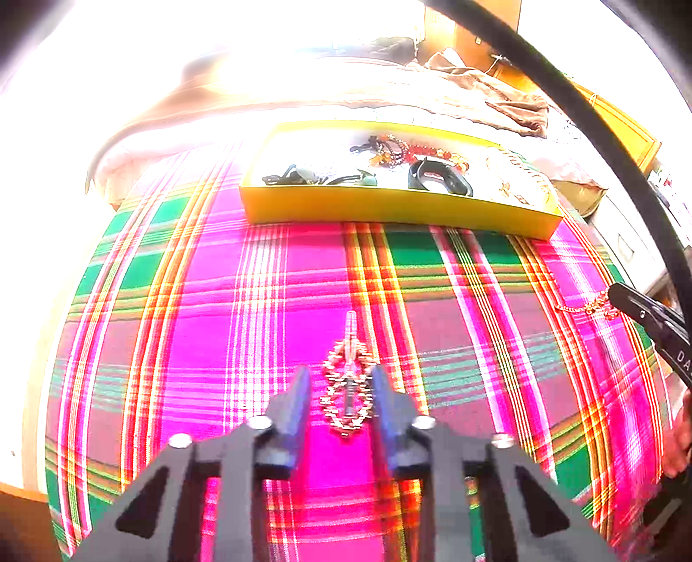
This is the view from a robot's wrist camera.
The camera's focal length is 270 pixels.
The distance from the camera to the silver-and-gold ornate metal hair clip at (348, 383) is 0.13 m.
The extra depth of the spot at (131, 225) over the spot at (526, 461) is 0.14 m.
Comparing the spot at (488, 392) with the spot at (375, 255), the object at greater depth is the spot at (375, 255).
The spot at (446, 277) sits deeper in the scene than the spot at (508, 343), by 0.03 m.
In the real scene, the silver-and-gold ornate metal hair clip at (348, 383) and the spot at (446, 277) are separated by 0.10 m, point to point.
